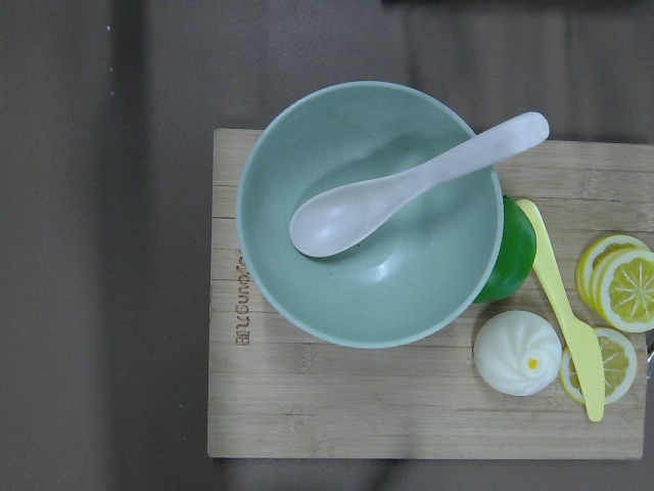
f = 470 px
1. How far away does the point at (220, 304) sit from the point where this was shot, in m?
around 0.337 m
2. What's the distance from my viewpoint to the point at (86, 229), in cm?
around 34.6 cm
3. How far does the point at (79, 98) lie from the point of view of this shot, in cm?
around 34.3 cm
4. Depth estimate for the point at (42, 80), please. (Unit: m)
around 0.342 m
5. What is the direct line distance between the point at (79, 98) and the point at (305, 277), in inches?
around 8.7 in
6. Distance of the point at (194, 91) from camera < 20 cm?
no
